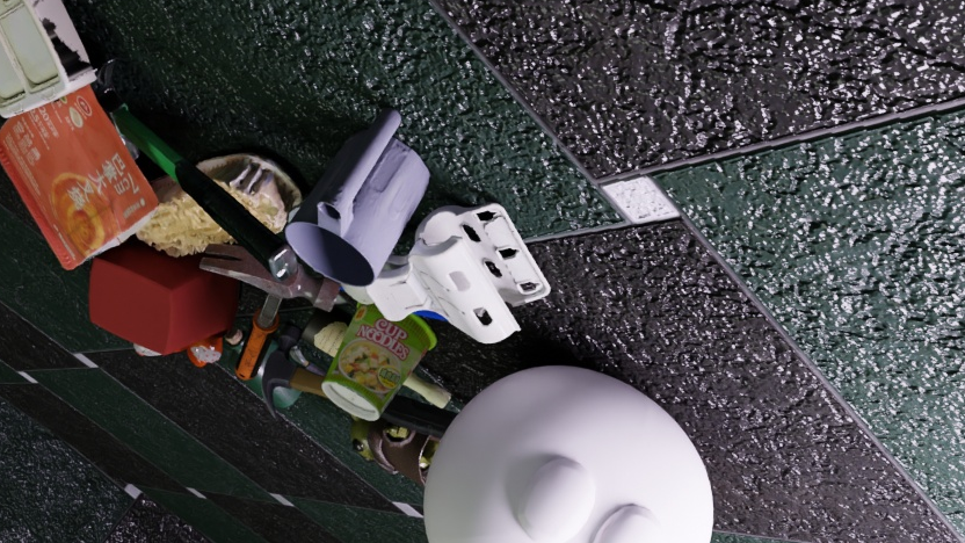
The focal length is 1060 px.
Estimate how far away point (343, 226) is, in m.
0.97
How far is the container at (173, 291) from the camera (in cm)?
125.3
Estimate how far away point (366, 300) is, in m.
1.10
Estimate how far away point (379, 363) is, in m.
1.20
